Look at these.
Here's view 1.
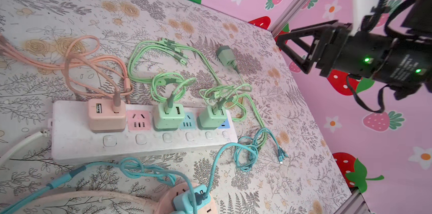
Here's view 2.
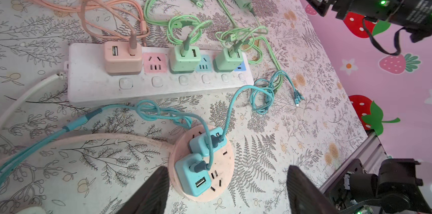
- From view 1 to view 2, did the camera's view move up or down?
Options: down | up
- down
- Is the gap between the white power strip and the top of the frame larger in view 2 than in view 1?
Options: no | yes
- no
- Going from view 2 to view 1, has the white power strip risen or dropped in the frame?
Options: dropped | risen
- dropped
